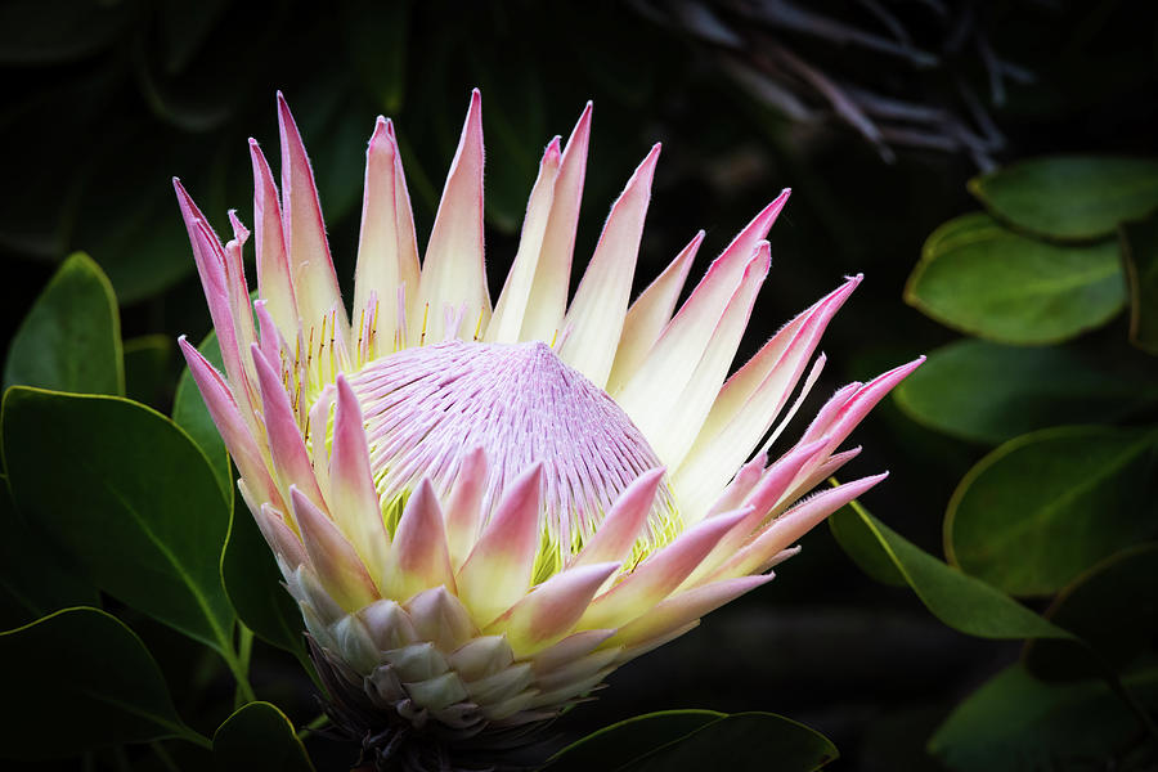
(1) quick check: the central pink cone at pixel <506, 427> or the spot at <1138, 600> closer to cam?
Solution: The central pink cone at pixel <506, 427>.
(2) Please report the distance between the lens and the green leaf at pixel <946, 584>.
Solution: 37.1 cm.
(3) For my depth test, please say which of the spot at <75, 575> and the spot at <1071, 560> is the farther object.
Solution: The spot at <1071, 560>.
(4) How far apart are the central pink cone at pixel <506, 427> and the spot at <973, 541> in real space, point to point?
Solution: 16.1 cm.
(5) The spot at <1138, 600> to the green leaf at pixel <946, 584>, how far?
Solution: 7.6 cm.
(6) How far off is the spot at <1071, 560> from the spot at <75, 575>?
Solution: 26.5 cm.
